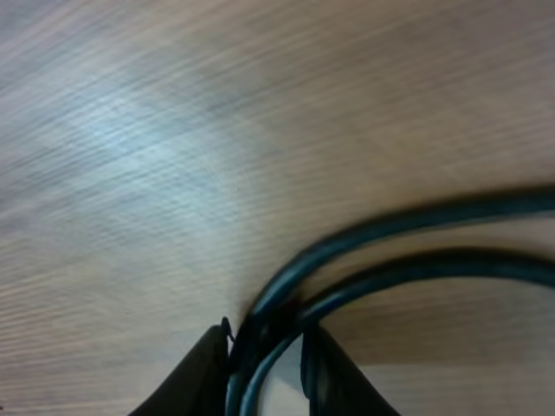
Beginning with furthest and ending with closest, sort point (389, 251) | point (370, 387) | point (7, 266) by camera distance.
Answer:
point (7, 266) > point (389, 251) > point (370, 387)

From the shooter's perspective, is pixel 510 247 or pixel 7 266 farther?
pixel 7 266

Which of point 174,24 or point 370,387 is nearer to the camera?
point 370,387

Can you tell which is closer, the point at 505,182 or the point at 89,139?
the point at 505,182

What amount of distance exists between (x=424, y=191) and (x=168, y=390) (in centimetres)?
6.4

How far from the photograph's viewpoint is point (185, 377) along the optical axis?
6.6 cm

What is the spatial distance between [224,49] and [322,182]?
0.038 metres

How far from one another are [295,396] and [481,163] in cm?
7.7

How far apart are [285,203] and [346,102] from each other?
0.027 metres

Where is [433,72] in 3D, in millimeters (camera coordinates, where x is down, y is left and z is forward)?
(-28, -32, 76)

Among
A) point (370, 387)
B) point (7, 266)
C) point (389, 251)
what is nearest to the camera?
point (370, 387)

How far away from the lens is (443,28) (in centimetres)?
7.4

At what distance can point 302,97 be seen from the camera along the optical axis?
0.084 m

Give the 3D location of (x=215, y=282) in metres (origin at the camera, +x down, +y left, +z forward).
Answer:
(0.020, 0.017, 0.102)

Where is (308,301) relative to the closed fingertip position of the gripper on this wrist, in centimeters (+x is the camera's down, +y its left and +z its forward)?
(-1.1, -1.0, 0.1)

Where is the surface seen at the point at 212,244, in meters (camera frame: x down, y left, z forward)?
(0.010, 0.017, 0.099)

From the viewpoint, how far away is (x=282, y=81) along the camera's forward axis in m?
0.085

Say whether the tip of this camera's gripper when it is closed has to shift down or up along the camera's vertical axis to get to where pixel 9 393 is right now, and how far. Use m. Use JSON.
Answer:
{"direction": "down", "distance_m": 0.035}

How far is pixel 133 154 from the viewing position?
3.91 inches

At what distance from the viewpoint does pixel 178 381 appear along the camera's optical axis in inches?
2.54

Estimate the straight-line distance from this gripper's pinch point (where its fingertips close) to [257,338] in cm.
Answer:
0.5

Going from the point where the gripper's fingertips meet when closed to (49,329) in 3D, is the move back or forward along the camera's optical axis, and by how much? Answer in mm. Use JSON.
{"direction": "forward", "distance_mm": 29}

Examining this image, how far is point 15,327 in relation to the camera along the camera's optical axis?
0.128 m

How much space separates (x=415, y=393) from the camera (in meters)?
0.094

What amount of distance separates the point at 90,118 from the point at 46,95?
15 millimetres

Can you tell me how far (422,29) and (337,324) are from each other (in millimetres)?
70

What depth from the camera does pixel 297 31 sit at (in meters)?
0.081
